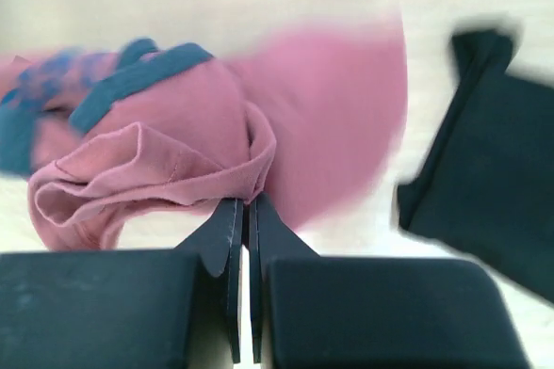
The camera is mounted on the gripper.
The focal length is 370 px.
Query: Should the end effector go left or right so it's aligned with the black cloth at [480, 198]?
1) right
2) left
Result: 1
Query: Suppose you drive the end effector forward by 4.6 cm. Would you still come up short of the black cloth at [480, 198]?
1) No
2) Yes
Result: 2
